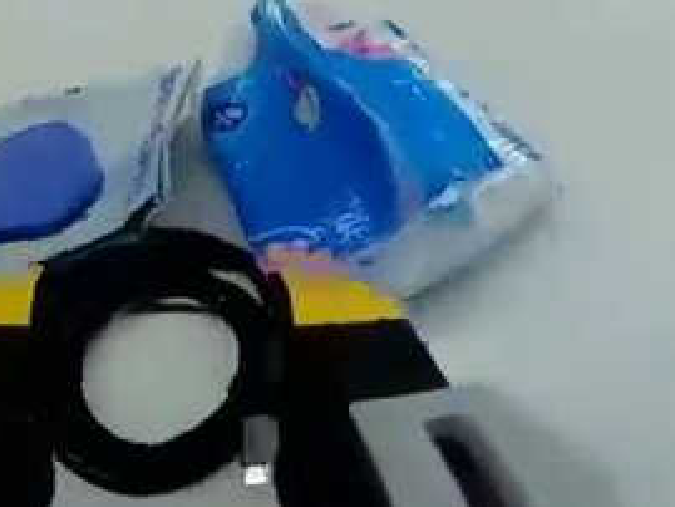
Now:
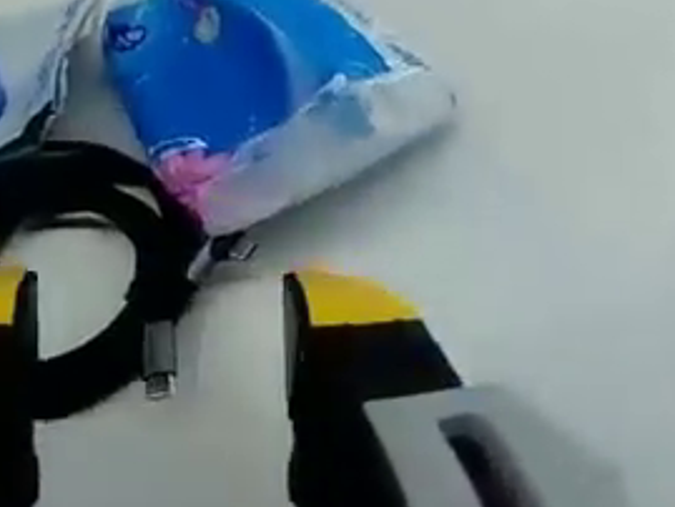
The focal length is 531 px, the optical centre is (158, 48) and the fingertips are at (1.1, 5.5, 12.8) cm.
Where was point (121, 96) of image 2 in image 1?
[222, 177]
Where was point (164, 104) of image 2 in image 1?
[267, 191]
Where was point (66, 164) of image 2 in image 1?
[167, 249]
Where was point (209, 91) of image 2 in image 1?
[312, 180]
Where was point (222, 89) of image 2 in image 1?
[324, 178]
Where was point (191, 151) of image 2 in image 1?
[297, 247]
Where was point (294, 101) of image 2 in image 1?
[402, 202]
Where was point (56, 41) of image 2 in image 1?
[154, 120]
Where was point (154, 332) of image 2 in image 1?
[253, 425]
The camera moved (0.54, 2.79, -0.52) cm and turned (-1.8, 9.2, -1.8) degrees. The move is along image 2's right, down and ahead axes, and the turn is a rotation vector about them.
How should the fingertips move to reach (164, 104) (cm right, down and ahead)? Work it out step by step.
Same point in image 1: (267, 191)
Lens distortion: too large to triangulate
Estimated depth: about 20.2 cm
Right of the camera = (x - centre x) * depth / focal length = (164 - 158) * 20.2 / 531 = 0.2 cm
Down from the camera = (y - centre y) * depth / focal length = (104 - 48) * 20.2 / 531 = 2.1 cm
Offset = (right, down, depth) - fingertips = (0.2, 2.1, 20.2) - (1.1, 5.5, 12.8) = (-0.9, -3.4, 7.4) cm
If I closed now, would that point be between the fingertips? no
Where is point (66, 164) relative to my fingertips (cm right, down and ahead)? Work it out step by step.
Same point in image 1: (167, 249)
Lens distortion: too large to triangulate
Estimated depth: about 20.7 cm
Right of the camera: about -3.7 cm
Down from the camera: about 4.7 cm
Offset = (right, down, depth) - fingertips = (-3.7, 4.7, 20.7) - (1.1, 5.5, 12.8) = (-4.8, -0.8, 7.9) cm
If I closed now, would that point be between the fingertips? no
